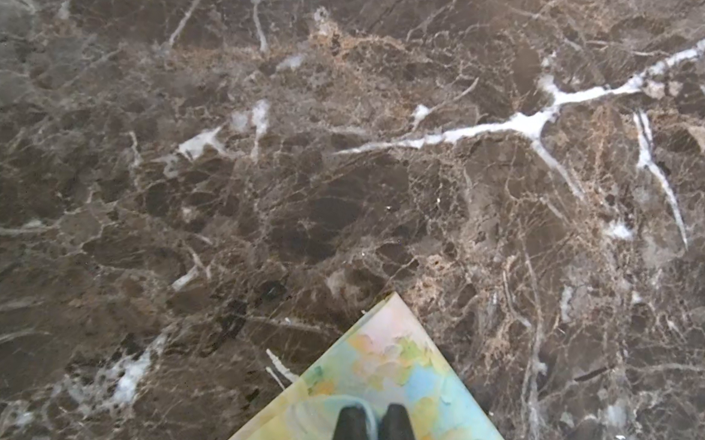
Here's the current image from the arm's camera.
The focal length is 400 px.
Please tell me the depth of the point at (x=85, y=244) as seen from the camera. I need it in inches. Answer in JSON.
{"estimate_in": 6.6}
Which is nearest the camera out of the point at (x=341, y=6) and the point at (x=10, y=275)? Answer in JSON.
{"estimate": "point at (x=10, y=275)"}
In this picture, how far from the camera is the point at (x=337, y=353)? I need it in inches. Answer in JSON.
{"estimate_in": 6.6}
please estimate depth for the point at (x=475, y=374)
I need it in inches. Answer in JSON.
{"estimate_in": 6.9}
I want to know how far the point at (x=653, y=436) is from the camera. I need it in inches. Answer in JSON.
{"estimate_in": 7.0}
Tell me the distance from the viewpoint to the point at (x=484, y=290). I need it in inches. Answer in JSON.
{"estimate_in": 7.2}
